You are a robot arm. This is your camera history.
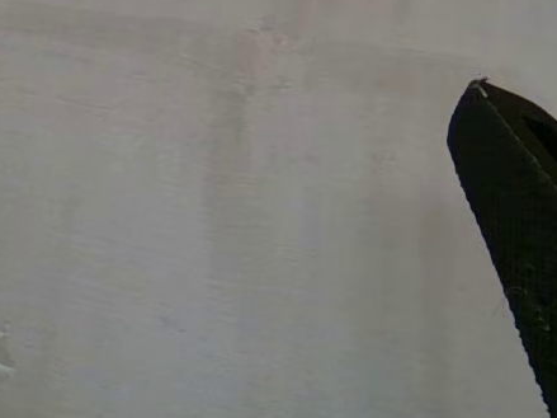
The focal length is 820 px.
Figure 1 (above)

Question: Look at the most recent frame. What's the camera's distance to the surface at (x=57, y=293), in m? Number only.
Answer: 0.142

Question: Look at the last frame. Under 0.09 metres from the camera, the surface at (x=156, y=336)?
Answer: nope

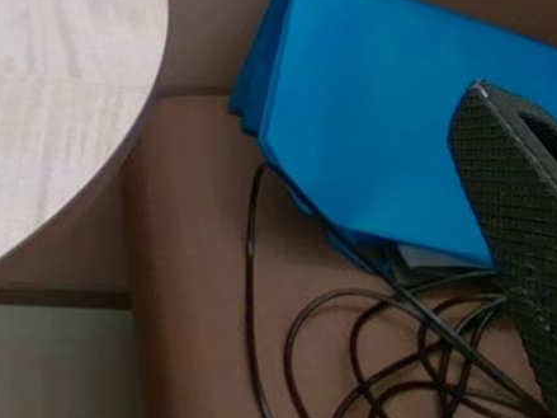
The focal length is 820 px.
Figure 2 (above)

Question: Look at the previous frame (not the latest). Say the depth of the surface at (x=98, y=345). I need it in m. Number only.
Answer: 0.140

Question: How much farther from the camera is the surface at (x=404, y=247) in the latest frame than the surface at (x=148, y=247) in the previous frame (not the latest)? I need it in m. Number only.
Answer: 0.579

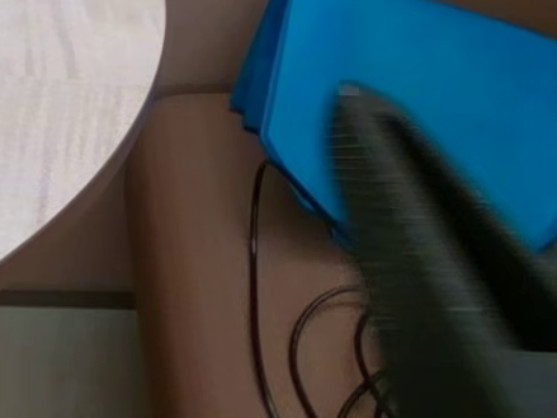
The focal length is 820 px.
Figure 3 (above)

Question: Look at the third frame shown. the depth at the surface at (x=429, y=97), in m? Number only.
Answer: 0.746

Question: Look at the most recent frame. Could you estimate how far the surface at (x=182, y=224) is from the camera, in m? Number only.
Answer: 0.719

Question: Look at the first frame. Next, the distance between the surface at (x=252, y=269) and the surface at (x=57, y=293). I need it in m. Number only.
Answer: 0.035

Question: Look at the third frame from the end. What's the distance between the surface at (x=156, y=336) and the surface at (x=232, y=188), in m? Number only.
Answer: 0.031

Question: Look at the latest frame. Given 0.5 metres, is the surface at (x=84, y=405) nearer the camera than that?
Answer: nope

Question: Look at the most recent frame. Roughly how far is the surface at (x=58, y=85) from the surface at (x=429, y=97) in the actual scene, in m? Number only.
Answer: 0.430

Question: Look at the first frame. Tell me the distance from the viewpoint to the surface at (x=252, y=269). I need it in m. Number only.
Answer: 0.149

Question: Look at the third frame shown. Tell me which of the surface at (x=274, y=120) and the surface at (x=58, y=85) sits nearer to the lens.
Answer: surface at (x=58, y=85)

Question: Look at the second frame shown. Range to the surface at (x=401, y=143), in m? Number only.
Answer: 0.733

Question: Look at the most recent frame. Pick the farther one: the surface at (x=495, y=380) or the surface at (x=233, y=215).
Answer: surface at (x=233, y=215)

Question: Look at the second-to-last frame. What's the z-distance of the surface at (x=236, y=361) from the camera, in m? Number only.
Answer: 0.652

